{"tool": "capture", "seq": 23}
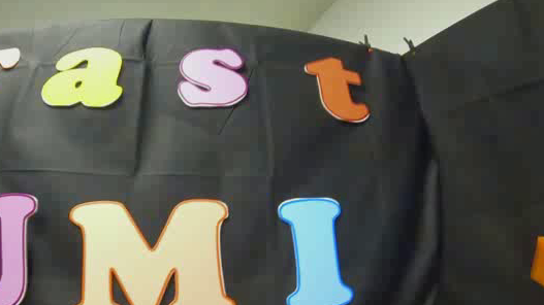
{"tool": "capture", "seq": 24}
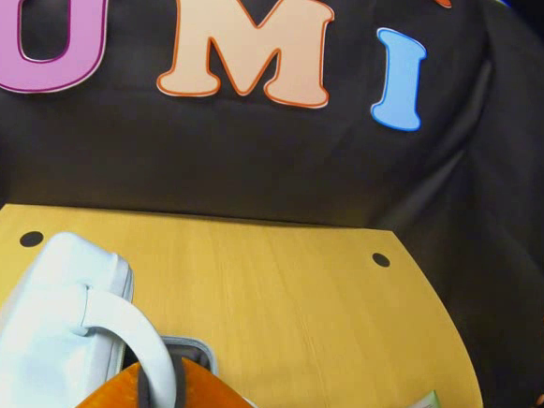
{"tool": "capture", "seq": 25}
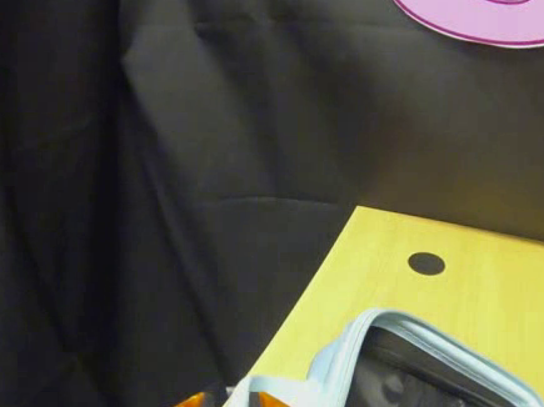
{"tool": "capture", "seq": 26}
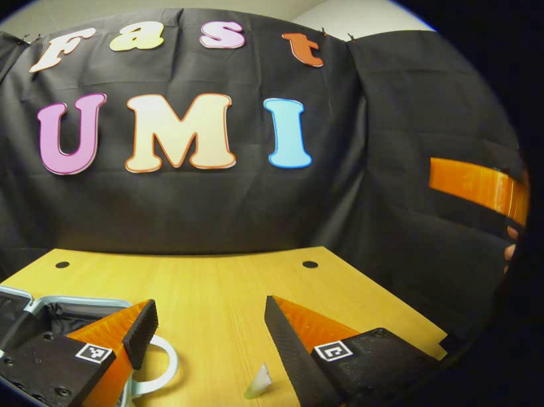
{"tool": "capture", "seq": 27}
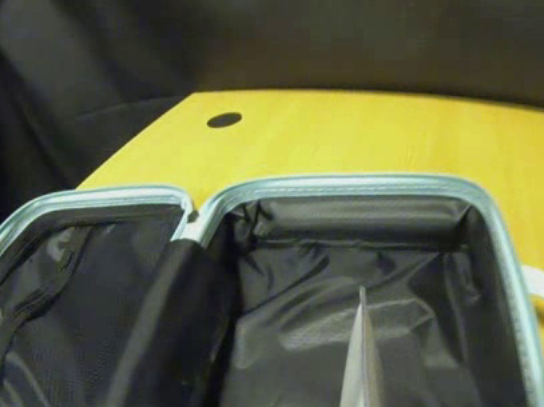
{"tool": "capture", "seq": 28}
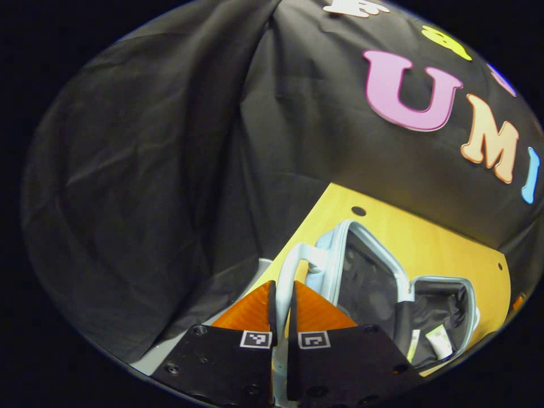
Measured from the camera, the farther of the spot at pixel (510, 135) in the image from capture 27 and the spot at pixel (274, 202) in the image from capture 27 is the spot at pixel (510, 135) in the image from capture 27.
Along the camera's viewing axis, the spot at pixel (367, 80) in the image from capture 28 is 38.4 centimeters out.
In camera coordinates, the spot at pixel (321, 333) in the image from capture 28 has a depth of 5.9 centimeters.
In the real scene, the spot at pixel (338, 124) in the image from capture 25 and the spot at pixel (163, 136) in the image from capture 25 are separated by 32.9 centimeters, point to point.
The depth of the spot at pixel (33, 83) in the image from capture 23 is 71.0 centimeters.
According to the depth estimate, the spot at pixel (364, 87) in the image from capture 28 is 41.0 centimeters from the camera.
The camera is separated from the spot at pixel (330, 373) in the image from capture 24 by 32.8 centimeters.
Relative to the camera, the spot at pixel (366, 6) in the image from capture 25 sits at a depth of 45.4 centimeters.
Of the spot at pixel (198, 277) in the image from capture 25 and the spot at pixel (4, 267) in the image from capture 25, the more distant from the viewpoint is the spot at pixel (198, 277) in the image from capture 25.
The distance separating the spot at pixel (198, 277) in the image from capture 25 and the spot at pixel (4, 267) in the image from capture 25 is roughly 36.4 centimeters.
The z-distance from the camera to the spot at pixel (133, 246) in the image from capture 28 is 38.3 centimeters.
